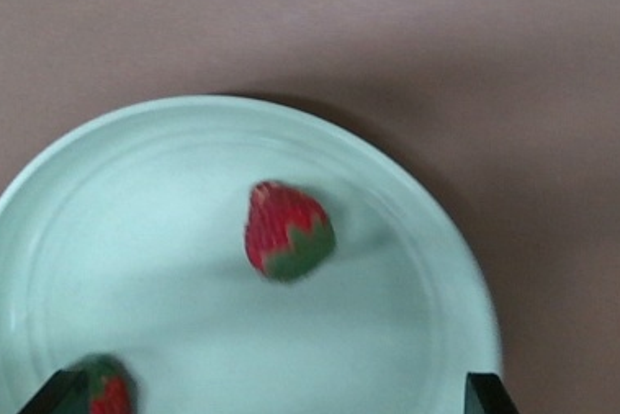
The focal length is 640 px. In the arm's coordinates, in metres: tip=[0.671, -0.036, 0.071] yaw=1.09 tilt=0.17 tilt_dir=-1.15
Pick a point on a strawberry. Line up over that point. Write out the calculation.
Strawberry: at (290, 238)
Spot straight below the gripper: (313, 268)
Offset right in the picture ≈ -0.005 m
Offset up in the picture ≈ 0.020 m
Picture right, in the arm's axes = (cos(yaw), sin(yaw)) = (cos(1.09), sin(1.09)) = (0.462, 0.887)
Picture up, in the arm's axes = (-sin(yaw), cos(yaw)) = (-0.887, 0.462)
Move = offset right × picture right + offset up × picture up = -0.005 × (0.462, 0.887) + 0.020 × (-0.887, 0.462) = (-0.020, 0.005) m
Target = tip + move = (0.671, -0.036) + (-0.020, 0.005) = (0.651, -0.031) m
Distance to move = √((-0.020)² + 0.005²) = 0.021 m
Lined up before the move (within 0.02 m)? 0.021 ≥ 0.02, so no
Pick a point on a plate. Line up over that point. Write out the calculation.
Plate: at (301, 405)
Spot straight below the gripper: (313, 268)
Offset right in the picture ≈ -0.006 m
Offset up in the picture ≈ -0.057 m
Picture right, in the arm's axes = (cos(yaw), sin(yaw)) = (cos(1.09), sin(1.09)) = (0.462, 0.887)
Picture up, in the arm's axes = (-sin(yaw), cos(yaw)) = (-0.887, 0.462)
Move = offset right × picture right + offset up × picture up = -0.006 × (0.462, 0.887) + (-0.057) × (-0.887, 0.462) = (0.048, -0.032) m
Target = tip + move = (0.671, -0.036) + (0.048, -0.032) = (0.719, -0.068) m
Distance to move = √(0.048² + (-0.032)²) = 0.058 m
Lined up before the move (within 0.02 m)? 0.058 ≥ 0.02, so no
